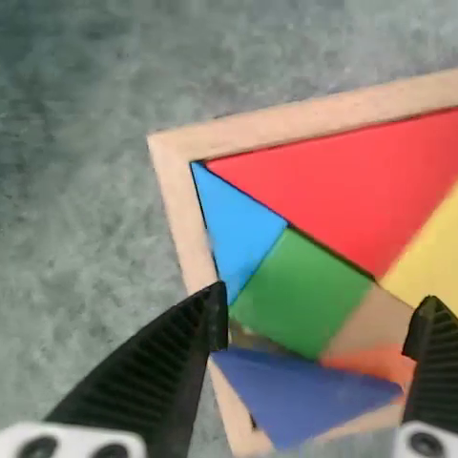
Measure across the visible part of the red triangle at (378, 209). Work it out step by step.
Real size: about 4.6 cm
Edge pixels: (361, 129), (390, 265)
Apparent size = sqrt((390 - 361)^2 + (265 - 129)^2) = 139 px
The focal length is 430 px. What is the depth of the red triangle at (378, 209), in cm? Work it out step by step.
Distance from the camera = focal length * real size / apparent size = 430 * 4.6 / 139 = 14.2 cm
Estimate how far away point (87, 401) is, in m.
0.082
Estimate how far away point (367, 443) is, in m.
0.179
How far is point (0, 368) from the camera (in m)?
0.157
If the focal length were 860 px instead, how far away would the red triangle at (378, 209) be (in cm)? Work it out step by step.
Distance from the camera = focal length * real size / apparent size = 860 * 4.6 / 139 = 28.5 cm
